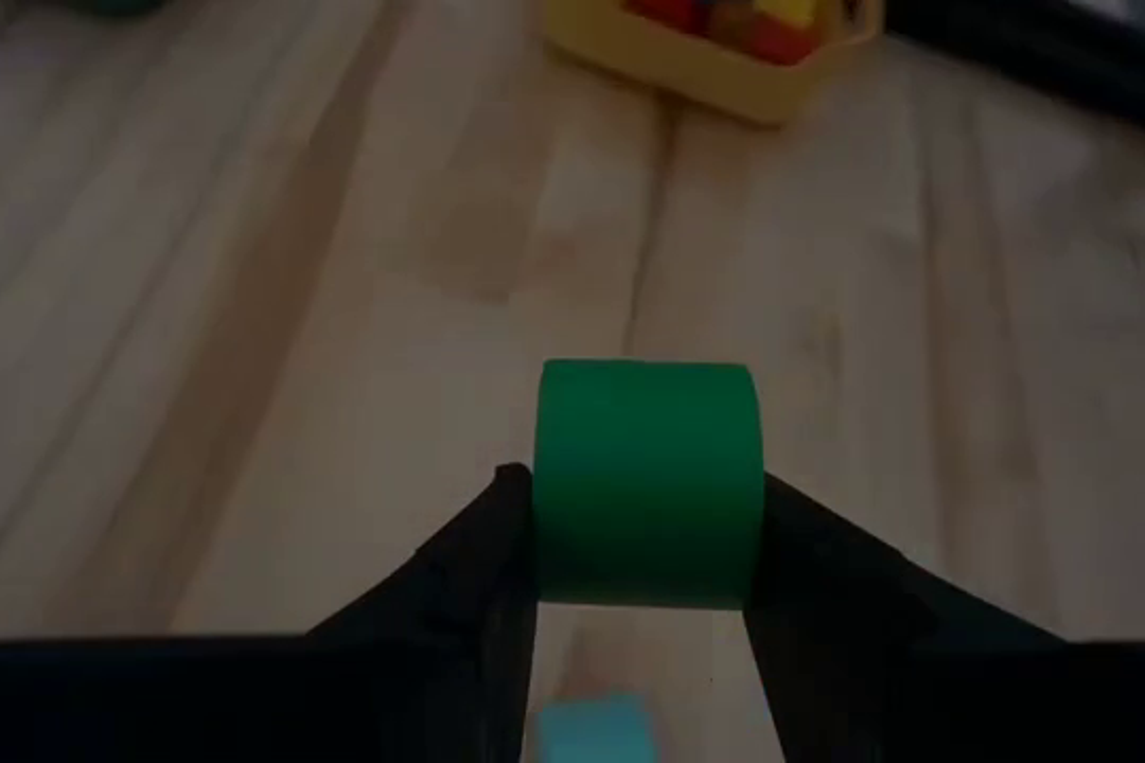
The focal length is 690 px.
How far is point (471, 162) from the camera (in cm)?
28.2
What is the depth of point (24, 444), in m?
0.194
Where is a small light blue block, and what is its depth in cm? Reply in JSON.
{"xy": [592, 732], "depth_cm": 18.3}
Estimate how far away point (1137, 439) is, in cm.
30.8
